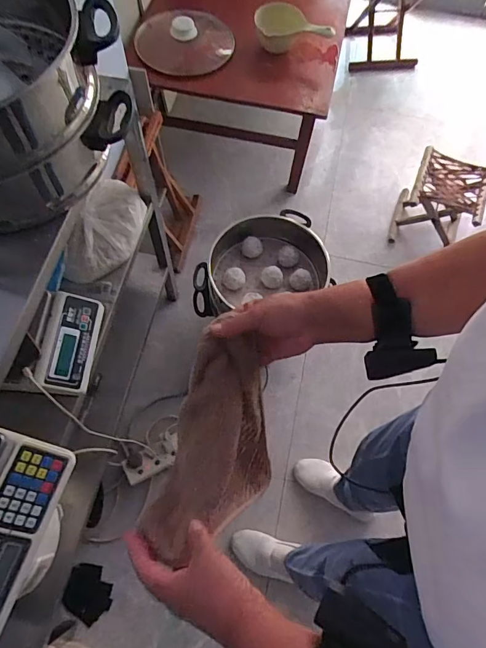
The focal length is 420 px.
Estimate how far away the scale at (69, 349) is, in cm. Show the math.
Edge pixels: (82, 296), (57, 392)
Real size ≈ 19.0 cm
Size in pixels = √((82 − 57)² + (392 − 296)²) = 99 px
Distance = focal length × real size ÷ size in pixels = 420 × 19.0 ÷ 99 = 80.6 cm
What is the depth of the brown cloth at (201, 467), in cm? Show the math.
Edge pixels: (250, 338), (172, 568)
Real size ≈ 30.0 cm
Size in pixels = √((250 − 172)² + (568 − 338)²) = 243 px
Distance = focal length × real size ÷ size in pixels = 420 × 30.0 ÷ 243 = 51.9 cm
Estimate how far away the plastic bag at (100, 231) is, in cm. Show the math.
Edge pixels: (119, 180), (80, 283)
Real size ≈ 23.6 cm
Size in pixels = √((119 − 80)² + (283 − 180)²) = 110 px
Distance = focal length × real size ÷ size in pixels = 420 × 23.6 ÷ 110 = 90.1 cm
